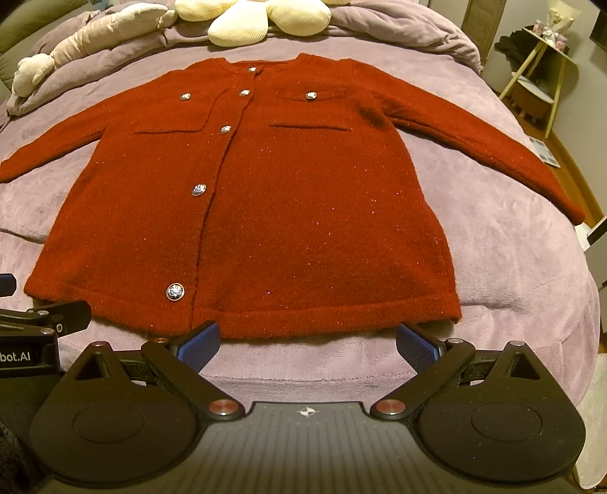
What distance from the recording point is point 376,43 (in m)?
0.614

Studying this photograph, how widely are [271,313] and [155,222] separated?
0.507 feet

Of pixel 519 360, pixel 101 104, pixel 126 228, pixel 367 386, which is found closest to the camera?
pixel 519 360

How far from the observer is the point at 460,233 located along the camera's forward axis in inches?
10.79

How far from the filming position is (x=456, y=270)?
0.252 meters

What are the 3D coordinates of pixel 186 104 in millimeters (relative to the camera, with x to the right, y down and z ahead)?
(-197, -247, 382)

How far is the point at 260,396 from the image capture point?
0.700 ft

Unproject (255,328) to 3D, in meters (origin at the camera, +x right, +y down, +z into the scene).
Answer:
(-0.044, 0.061, 0.230)

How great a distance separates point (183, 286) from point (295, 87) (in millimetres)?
367

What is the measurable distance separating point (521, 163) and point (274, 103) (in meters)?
0.411

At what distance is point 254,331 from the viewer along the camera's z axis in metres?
0.229

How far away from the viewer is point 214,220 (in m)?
0.265

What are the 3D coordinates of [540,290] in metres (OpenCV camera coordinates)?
(0.278, 0.041, 0.253)

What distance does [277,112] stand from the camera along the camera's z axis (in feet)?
1.211

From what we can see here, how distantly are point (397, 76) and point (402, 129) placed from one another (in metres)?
0.228

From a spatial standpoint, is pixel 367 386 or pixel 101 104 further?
pixel 101 104

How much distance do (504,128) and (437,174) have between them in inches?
11.51

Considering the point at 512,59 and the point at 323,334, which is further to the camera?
the point at 512,59

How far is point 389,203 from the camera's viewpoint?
282 mm

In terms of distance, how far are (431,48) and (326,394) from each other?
889 mm

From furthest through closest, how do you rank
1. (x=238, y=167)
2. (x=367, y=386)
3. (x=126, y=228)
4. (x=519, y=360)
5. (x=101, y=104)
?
(x=101, y=104)
(x=238, y=167)
(x=126, y=228)
(x=367, y=386)
(x=519, y=360)

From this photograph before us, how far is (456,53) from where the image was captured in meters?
0.598

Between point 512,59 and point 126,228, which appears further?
point 512,59
